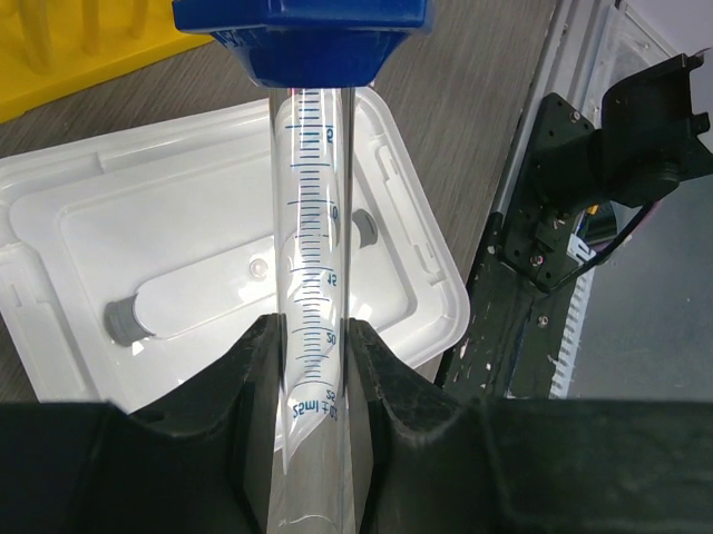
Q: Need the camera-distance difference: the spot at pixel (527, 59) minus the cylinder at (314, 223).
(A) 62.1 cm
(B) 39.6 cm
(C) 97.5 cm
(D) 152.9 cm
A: (B) 39.6 cm
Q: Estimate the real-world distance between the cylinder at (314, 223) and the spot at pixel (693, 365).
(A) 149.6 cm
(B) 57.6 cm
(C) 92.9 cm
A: (B) 57.6 cm
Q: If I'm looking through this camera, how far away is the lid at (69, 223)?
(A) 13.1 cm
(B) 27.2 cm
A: (B) 27.2 cm
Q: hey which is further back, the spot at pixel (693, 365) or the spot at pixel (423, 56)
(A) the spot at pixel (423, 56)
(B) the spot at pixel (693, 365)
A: (B) the spot at pixel (693, 365)
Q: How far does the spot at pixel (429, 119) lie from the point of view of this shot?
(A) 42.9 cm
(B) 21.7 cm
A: (A) 42.9 cm
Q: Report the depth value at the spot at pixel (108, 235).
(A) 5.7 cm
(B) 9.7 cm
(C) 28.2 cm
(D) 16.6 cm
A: (C) 28.2 cm
